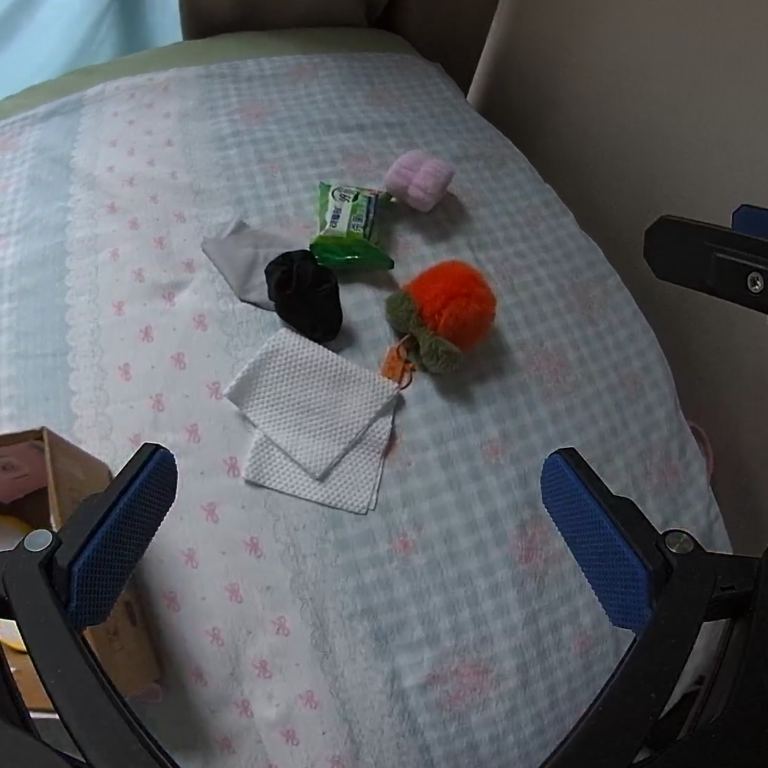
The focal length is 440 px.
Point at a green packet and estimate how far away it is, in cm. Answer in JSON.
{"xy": [343, 242], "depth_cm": 35.6}
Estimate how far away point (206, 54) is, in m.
0.539
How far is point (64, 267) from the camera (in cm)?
34.8
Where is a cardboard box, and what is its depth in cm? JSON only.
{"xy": [115, 644], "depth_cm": 16.8}
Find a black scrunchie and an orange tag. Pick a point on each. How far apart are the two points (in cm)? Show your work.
Black scrunchie: pixel (303, 290), depth ≈ 32.3 cm
Orange tag: pixel (397, 367), depth ≈ 34.3 cm
Offset across the image ≈ 9.3 cm
Depth offset = 34.3 - 32.3 = 2.0 cm
Distance = sqrt(offset across the image^2 + depth offset^2) = sqrt(9.3^2 + 2.0^2) = 9.5 cm
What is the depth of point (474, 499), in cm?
29.9
